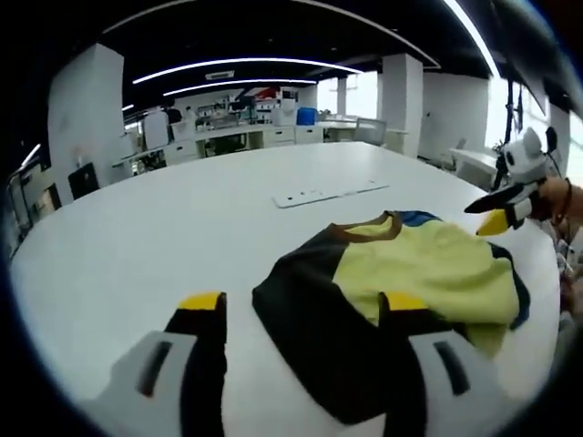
Who's closer to the camera, the spot at (341, 168) or the spot at (236, 268)?
Looks like the spot at (236, 268).
the depth at the spot at (332, 250)?
Approximately 0.250 meters.
Is it the spot at (332, 137) or the spot at (440, 230) that's farther from the camera?
It would be the spot at (332, 137).
Farther one, the spot at (386, 244) or the spot at (259, 289)?
The spot at (386, 244) is further.
